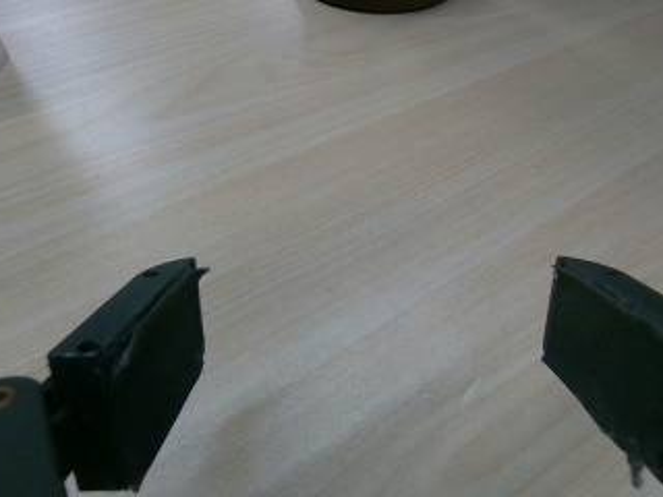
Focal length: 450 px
Let me know the depth of the point at [359, 127]. Give it in cm.
19.8
Tell me the distance from the camera to the point at [54, 288]. Give it in cm.
14.3
closer to camera: the point at [361, 280] or the point at [531, 398]?
point at [531, 398]
